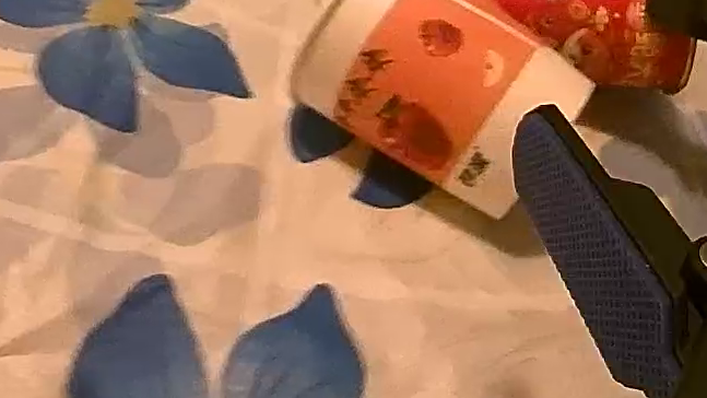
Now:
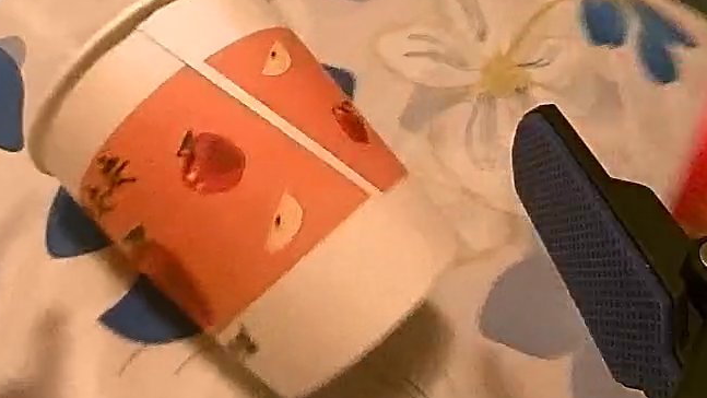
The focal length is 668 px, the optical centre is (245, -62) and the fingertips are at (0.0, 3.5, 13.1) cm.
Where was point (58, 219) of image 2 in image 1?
[296, 136]
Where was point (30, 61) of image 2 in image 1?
[234, 39]
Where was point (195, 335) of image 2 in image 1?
[421, 195]
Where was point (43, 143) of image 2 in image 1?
[303, 66]
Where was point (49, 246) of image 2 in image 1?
[296, 155]
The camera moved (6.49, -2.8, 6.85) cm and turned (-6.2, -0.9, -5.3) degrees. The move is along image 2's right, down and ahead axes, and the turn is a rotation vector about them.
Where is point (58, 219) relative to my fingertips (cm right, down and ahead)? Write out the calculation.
Match in image 1: (296, 136)
Lens distortion: too large to triangulate
Depth ≈ 15.8 cm
Right of the camera ≈ -4.9 cm
Down from the camera ≈ 7.3 cm
Offset = (right, down, depth) - fingertips = (-4.9, 7.3, 15.8) - (0.0, 3.5, 13.1) = (-4.9, 3.8, 2.7) cm
Between the fingers? no
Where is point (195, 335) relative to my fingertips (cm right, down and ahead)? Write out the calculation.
Match in image 1: (421, 195)
Lens distortion: too large to triangulate
Depth ≈ 14.0 cm
Right of the camera ≈ -1.2 cm
Down from the camera ≈ 9.6 cm
Offset = (right, down, depth) - fingertips = (-1.2, 9.6, 14.0) - (0.0, 3.5, 13.1) = (-1.2, 6.1, 0.9) cm
Between the fingers? no
